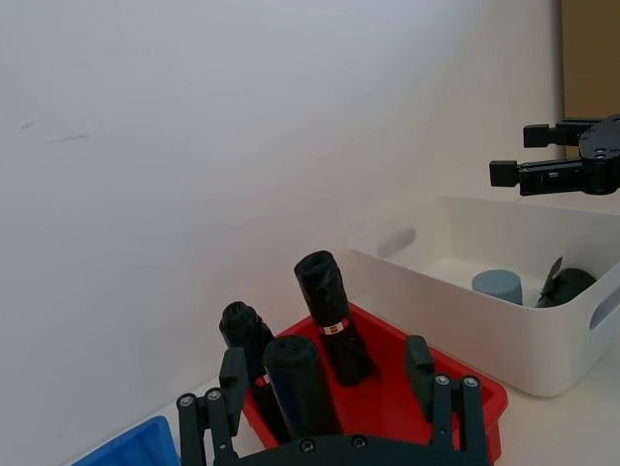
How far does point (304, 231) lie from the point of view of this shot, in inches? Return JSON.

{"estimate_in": 22.4}

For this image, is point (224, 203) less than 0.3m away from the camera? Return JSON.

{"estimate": false}

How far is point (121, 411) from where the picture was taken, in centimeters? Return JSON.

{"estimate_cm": 49.3}

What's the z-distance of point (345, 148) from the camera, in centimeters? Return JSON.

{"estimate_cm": 57.6}

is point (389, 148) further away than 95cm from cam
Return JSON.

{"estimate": false}

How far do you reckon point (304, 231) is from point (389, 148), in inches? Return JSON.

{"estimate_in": 7.6}

